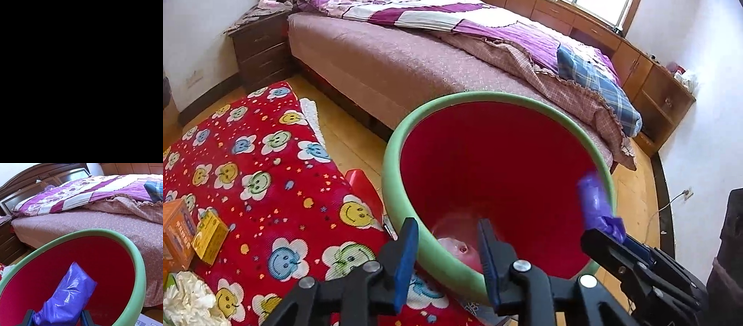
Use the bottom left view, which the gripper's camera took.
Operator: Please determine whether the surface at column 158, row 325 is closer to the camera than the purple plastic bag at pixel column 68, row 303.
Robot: no
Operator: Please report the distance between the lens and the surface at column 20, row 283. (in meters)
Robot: about 0.257m
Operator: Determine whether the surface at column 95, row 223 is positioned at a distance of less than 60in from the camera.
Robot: yes
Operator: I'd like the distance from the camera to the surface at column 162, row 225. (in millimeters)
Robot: about 459mm
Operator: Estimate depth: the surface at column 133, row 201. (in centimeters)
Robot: about 56.9cm
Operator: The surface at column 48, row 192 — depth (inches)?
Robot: about 70.0in
